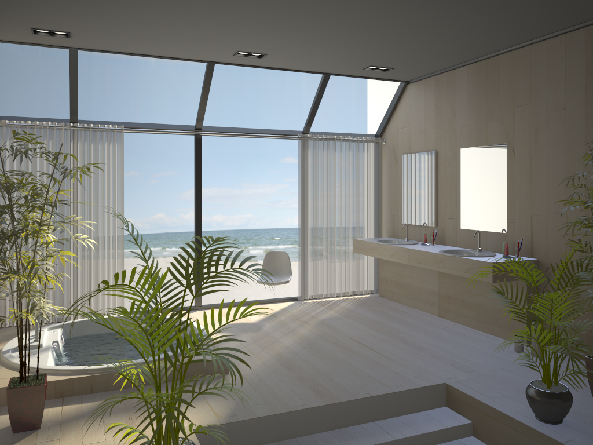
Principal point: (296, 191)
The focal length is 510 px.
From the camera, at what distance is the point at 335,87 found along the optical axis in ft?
55.6

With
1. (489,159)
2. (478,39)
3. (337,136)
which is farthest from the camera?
(337,136)

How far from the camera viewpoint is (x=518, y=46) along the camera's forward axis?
4.79 metres

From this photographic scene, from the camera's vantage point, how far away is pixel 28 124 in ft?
17.0

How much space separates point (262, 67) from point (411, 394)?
3.64 metres

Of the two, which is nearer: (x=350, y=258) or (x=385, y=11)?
(x=385, y=11)

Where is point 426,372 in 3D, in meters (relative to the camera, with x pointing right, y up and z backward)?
(0.99, -1.38, -3.92)

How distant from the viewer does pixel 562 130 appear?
14.3ft

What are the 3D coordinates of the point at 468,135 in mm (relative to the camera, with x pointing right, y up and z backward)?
(1818, 595, -5410)

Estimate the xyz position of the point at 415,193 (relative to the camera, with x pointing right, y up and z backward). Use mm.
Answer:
(1444, -25, -6222)

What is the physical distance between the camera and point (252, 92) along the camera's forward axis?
54.5 feet

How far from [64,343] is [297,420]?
2512mm

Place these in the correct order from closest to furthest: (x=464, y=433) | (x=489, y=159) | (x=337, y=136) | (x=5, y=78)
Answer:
(x=464, y=433), (x=489, y=159), (x=337, y=136), (x=5, y=78)

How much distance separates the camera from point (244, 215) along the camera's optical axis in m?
16.6

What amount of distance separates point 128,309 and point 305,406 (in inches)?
528

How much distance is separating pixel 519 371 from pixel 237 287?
13.2m

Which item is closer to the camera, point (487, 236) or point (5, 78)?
point (487, 236)

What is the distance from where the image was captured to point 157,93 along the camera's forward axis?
15.8 meters

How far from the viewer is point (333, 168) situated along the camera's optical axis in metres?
6.60

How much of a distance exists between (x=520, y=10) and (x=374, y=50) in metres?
1.45

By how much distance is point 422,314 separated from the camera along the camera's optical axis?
5.78m

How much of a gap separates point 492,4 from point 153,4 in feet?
8.15

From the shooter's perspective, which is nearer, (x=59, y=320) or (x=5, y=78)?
(x=59, y=320)
